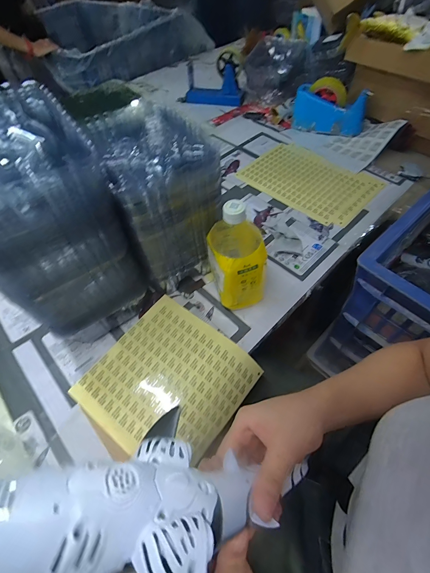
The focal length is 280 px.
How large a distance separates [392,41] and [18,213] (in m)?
0.89

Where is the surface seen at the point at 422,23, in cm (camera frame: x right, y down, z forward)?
(48.3, -61.3, 61.4)

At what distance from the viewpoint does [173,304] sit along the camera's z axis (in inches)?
20.05

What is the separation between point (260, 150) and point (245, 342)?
579 millimetres

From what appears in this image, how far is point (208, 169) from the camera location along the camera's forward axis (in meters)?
0.38

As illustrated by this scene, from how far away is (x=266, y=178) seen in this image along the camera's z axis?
72.3 cm

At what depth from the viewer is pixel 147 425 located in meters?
0.41

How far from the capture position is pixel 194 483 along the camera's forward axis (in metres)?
0.20

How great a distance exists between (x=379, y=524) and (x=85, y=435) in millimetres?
358

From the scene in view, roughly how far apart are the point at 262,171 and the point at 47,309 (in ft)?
1.98

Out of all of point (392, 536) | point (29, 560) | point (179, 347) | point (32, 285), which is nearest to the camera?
point (29, 560)

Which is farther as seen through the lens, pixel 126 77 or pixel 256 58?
pixel 126 77

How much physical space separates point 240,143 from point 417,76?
452 mm

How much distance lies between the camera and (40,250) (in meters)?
0.32

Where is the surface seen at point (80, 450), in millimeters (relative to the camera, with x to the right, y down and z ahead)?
(-182, 220, 399)

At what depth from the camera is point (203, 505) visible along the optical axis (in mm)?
195

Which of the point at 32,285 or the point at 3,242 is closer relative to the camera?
the point at 3,242

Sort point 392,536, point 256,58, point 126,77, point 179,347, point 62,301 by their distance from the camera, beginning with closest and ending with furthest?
point 392,536
point 62,301
point 179,347
point 256,58
point 126,77

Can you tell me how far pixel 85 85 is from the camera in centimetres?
106.3

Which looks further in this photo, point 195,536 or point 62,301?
point 62,301

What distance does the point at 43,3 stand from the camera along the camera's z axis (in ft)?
5.72

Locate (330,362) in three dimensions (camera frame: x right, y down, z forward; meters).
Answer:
(0.314, 0.203, 0.766)

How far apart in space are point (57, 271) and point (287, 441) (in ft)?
1.03
